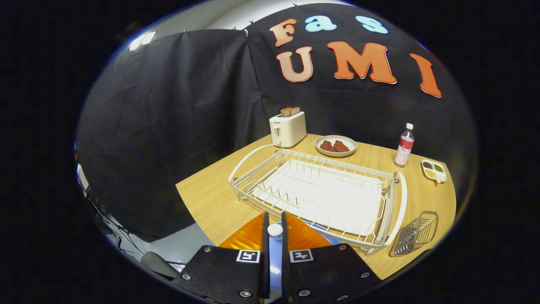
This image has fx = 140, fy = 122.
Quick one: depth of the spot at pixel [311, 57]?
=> About 23.7 inches from the camera.
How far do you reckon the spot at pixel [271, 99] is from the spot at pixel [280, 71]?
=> The distance is about 10.8 inches.
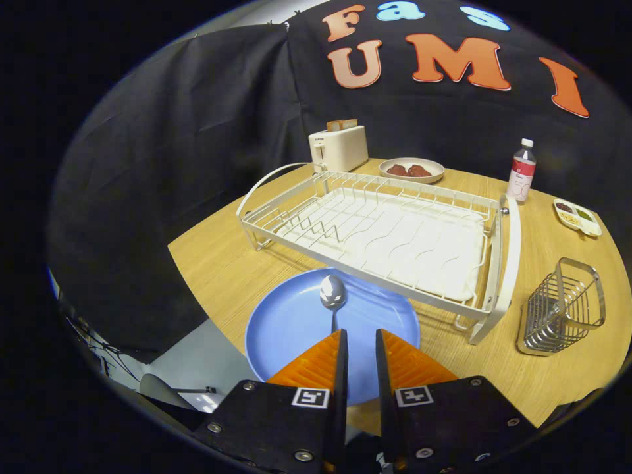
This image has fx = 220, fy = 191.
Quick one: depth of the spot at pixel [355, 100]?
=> About 29.6 inches from the camera.
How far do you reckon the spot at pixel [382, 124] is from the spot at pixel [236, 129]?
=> The distance is about 25.7 inches.
